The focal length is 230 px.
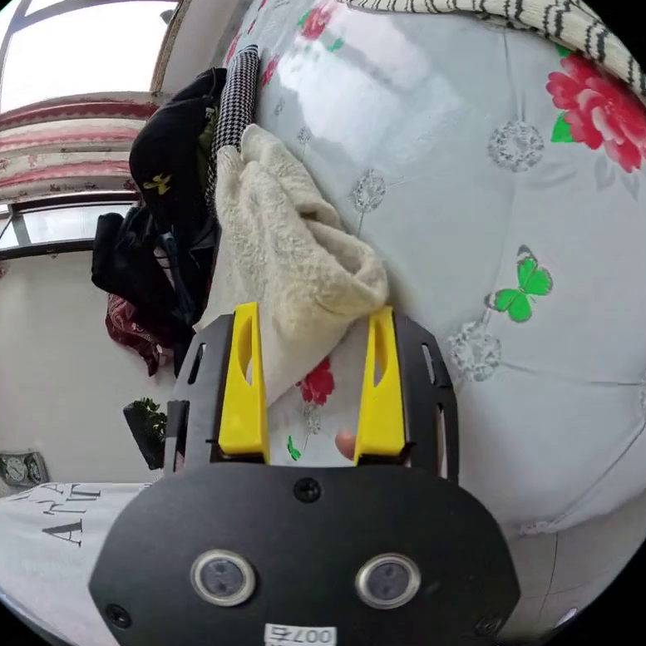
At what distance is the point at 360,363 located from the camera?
0.758 ft

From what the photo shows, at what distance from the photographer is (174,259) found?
781 millimetres

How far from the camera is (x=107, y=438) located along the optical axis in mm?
1409

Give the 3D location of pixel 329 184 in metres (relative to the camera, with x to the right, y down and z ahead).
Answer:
(0.011, -0.177, 0.267)

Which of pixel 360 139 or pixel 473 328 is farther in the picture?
pixel 360 139

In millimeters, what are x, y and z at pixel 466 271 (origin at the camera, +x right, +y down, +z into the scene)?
(111, -38, 160)

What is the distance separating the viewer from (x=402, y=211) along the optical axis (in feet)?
0.64

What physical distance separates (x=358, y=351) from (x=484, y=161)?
20.3cm

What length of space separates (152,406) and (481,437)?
193.5 centimetres

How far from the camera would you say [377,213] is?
0.711 feet

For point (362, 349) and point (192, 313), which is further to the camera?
point (192, 313)

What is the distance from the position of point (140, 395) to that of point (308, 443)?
94.11 inches

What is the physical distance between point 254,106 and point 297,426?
31.27 inches

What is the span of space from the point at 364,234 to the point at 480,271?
124 mm

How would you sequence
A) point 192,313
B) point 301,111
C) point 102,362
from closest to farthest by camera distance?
point 301,111 → point 192,313 → point 102,362

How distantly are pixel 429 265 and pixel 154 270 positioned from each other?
3.236ft

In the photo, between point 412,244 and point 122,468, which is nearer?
point 412,244

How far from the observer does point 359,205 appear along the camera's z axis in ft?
0.77

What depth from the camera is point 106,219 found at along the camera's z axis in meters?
0.62

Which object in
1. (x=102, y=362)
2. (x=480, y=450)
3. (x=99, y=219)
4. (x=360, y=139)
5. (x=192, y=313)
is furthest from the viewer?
(x=102, y=362)

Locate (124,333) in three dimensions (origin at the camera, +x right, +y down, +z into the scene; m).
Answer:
(-2.032, 0.141, 1.849)

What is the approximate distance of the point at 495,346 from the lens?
0.14 m

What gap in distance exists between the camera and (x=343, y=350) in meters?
0.25
